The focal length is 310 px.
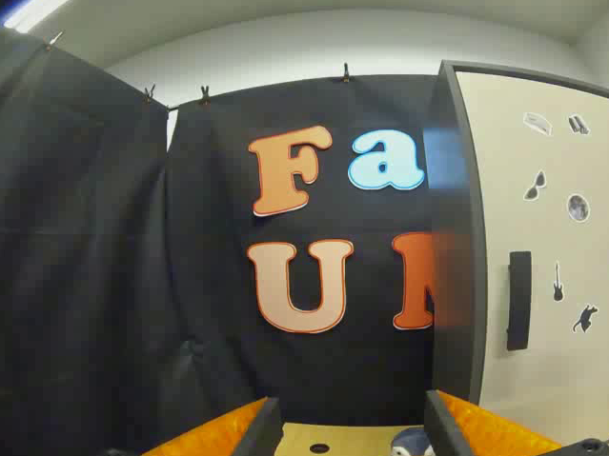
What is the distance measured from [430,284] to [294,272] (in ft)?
1.27

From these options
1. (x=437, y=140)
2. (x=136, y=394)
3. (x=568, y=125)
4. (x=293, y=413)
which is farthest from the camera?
(x=293, y=413)

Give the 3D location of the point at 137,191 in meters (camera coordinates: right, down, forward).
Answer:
(-0.530, -0.142, 0.869)

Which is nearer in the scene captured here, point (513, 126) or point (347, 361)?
point (513, 126)

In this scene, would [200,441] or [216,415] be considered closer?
[200,441]

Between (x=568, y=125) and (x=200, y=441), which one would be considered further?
(x=568, y=125)

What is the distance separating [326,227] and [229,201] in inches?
13.15

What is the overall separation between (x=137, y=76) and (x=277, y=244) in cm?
116.4

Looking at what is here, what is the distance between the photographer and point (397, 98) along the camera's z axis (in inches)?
37.33

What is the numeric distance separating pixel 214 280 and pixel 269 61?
0.95 m

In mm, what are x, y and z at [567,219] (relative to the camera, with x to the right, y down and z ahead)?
(367, -28, 320)

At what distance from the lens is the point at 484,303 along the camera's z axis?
0.35m

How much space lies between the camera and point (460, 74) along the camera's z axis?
1.306 feet

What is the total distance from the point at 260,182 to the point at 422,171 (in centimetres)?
49.9

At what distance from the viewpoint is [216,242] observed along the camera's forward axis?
95.8cm

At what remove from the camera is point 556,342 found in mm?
300

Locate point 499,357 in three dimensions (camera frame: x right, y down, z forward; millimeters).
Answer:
(264, 199, 325)

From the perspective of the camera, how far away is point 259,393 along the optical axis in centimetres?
88.9

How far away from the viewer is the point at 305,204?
92.2cm

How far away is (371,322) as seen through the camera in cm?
80.8

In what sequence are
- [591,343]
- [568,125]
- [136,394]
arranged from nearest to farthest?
[591,343] → [568,125] → [136,394]

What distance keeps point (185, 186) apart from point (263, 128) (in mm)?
340

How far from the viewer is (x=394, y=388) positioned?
2.512ft
